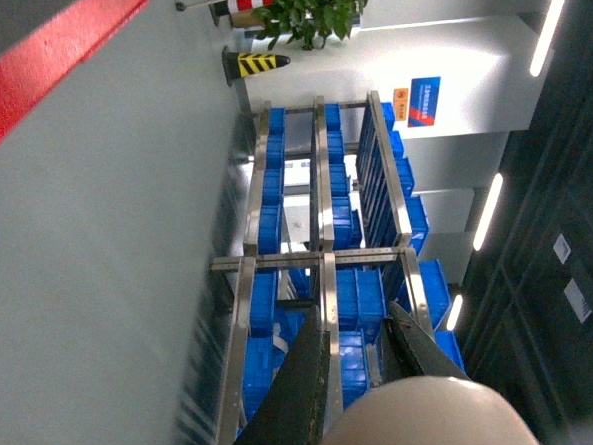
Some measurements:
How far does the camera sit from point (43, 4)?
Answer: around 24.2 cm
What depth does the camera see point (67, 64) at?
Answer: around 28.1 cm
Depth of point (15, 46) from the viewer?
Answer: around 22.8 cm
